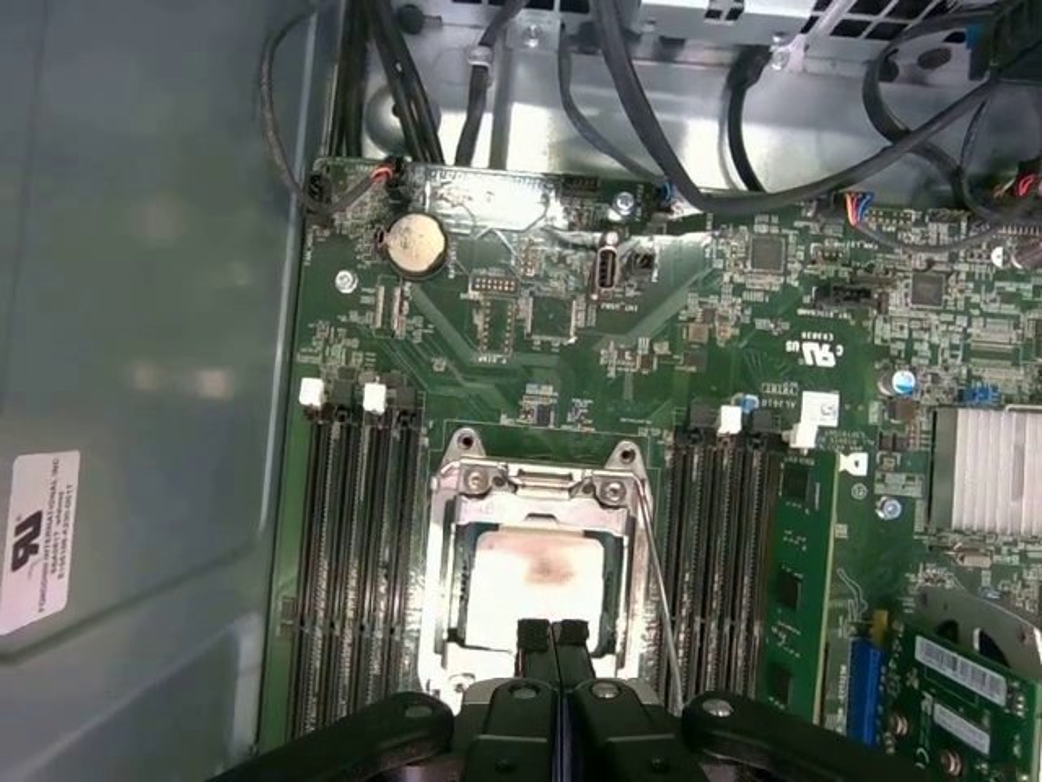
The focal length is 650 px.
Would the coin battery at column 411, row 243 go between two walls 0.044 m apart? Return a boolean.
true
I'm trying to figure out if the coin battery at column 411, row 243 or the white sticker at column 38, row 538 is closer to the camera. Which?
the white sticker
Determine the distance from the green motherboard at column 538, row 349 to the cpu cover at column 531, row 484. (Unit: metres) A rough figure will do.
0.05 m
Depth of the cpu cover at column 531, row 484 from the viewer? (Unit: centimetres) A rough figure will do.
22 cm
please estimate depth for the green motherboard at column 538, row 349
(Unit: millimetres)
224 mm
